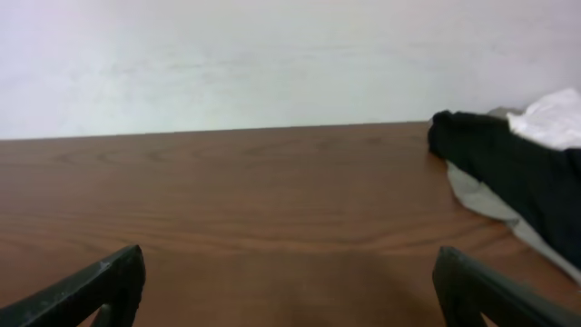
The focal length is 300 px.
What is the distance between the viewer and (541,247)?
29.1 cm

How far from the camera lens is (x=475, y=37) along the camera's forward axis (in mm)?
486

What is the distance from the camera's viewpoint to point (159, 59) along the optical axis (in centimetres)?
56.2

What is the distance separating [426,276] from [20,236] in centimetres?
49.5

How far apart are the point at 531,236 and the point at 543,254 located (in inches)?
0.74

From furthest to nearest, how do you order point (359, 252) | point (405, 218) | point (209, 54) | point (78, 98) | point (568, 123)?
point (78, 98)
point (209, 54)
point (568, 123)
point (405, 218)
point (359, 252)

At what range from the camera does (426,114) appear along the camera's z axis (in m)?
0.564

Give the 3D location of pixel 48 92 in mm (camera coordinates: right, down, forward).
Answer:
(-512, -150, 624)

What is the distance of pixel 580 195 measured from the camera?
1.030ft

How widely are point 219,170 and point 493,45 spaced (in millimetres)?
504

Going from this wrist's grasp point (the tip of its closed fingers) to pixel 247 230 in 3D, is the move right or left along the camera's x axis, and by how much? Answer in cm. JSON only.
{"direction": "left", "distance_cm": 4.9}

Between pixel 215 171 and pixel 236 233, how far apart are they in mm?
160

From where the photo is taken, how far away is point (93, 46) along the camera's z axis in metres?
0.564

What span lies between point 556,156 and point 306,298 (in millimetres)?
352

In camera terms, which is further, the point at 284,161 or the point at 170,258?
the point at 284,161

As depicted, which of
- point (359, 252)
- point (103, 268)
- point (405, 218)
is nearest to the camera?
point (103, 268)

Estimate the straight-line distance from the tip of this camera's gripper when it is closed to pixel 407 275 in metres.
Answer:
0.236

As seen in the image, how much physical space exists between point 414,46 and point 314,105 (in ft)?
0.661

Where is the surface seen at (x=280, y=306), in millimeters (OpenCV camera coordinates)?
(-7, 132, 269)

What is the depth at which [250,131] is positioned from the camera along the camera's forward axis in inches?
24.34

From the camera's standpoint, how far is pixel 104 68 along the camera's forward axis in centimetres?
58.5

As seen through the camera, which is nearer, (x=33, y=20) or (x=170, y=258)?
(x=170, y=258)

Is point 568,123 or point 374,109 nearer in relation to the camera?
point 568,123

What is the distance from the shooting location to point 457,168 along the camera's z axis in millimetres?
420

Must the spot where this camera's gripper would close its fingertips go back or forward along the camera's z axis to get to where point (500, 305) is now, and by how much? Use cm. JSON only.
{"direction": "back", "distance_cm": 2.9}

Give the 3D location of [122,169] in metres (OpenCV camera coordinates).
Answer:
(-0.295, 0.013, 0.522)

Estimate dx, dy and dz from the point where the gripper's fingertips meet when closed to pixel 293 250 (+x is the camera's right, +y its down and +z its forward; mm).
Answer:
(7, 62, 231)
